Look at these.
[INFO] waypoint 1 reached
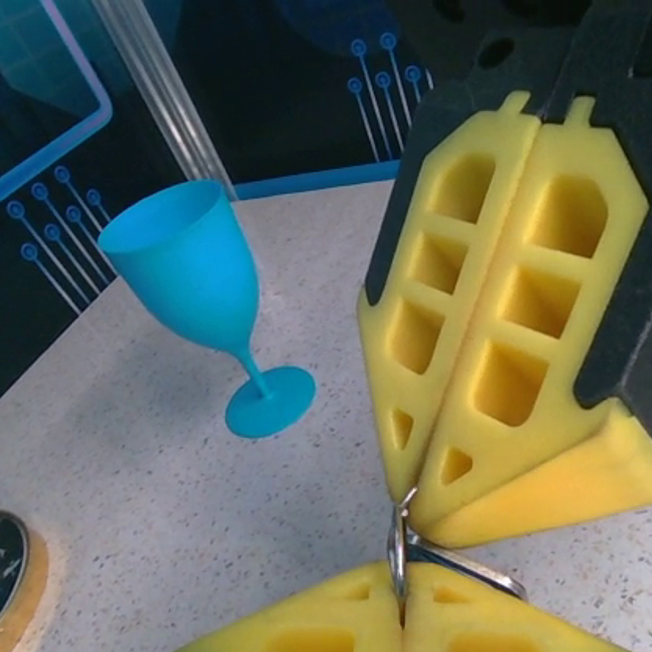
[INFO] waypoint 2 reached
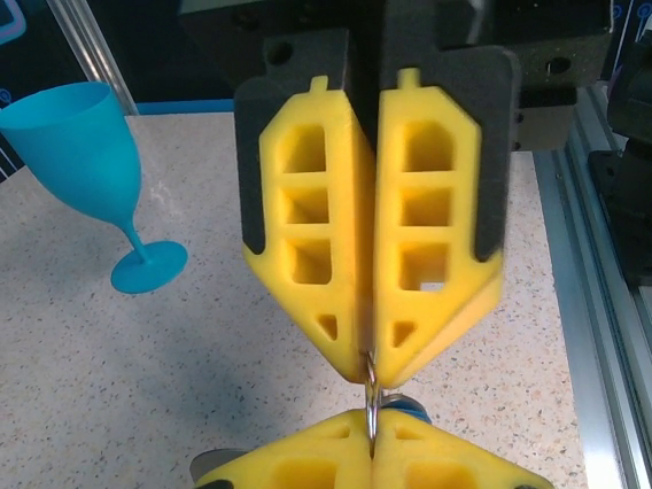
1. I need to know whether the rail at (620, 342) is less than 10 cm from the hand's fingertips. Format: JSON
{"estimate": false}
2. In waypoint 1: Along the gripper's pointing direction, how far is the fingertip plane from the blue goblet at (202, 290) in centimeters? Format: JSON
{"estimate_cm": 28}
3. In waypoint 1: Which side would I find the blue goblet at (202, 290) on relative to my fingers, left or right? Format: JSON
{"estimate": "left"}
